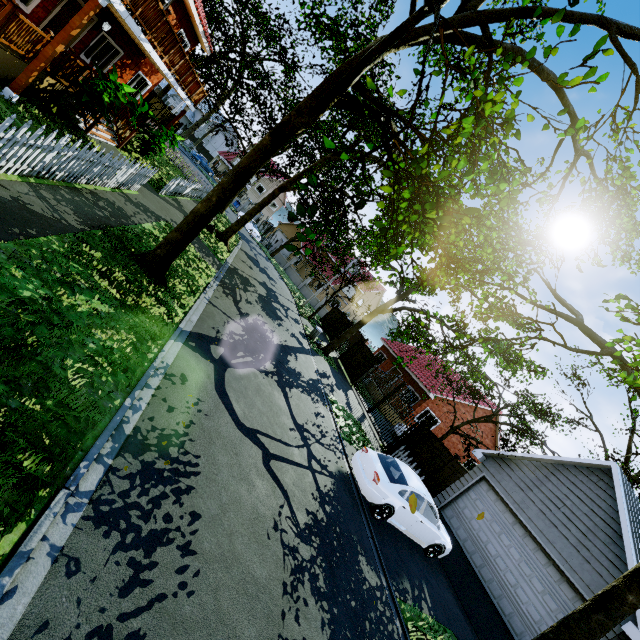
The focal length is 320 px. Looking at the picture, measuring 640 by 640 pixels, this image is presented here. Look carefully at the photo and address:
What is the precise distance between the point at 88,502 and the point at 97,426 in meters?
0.99

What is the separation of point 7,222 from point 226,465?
17.5 ft

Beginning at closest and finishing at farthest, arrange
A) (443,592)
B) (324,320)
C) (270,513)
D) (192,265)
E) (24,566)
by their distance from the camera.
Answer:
(24,566) < (270,513) < (443,592) < (192,265) < (324,320)

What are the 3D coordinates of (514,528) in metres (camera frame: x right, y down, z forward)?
(7.14, 7.65, 11.74)

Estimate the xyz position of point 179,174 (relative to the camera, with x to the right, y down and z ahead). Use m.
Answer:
(-10.24, -10.61, 23.33)

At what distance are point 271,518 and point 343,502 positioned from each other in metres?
3.44

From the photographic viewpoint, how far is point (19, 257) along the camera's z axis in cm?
485

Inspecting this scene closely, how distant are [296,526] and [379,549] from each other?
3490 mm

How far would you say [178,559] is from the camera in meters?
3.73

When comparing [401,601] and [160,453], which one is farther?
[401,601]

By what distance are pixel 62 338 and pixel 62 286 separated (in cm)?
114

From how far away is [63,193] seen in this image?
24.1 ft

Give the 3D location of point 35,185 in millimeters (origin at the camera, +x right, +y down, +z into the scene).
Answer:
(-5869, -2775, 6602)

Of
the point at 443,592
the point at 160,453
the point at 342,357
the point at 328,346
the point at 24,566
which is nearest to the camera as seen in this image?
the point at 24,566

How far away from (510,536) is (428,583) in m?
4.76

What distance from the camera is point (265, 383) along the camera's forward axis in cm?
970

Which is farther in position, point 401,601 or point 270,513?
point 401,601

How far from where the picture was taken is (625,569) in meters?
9.26

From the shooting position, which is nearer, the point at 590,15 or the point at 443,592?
the point at 590,15

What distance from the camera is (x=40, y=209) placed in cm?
615

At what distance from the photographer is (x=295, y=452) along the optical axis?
8117mm

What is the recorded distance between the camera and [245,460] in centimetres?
615

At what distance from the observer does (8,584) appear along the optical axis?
2.47 m
